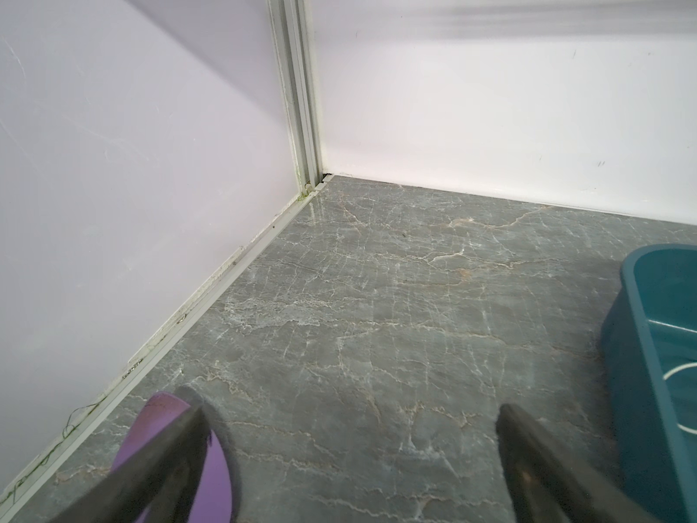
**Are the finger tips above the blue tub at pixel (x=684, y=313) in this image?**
no

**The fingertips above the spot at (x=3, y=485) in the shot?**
yes

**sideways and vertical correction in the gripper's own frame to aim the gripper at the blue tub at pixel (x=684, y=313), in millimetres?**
right by 251, then down by 43

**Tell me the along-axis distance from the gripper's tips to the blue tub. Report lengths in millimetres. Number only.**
111

